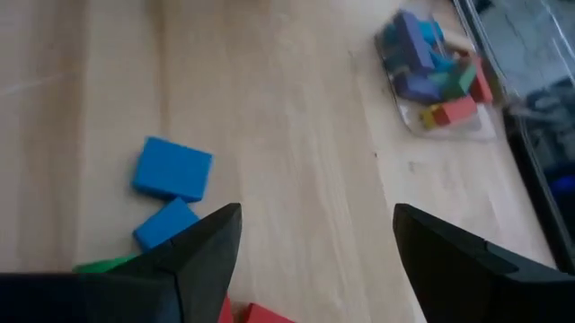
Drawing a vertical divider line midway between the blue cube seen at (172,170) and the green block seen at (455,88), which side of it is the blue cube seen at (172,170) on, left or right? left
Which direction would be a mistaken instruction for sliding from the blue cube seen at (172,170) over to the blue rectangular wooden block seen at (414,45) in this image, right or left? left
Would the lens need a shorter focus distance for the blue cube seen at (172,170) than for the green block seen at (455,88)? yes
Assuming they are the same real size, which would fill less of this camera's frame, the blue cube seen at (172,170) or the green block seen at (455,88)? the green block
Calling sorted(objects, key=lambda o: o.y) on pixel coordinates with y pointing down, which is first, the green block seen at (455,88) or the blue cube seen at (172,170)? the green block
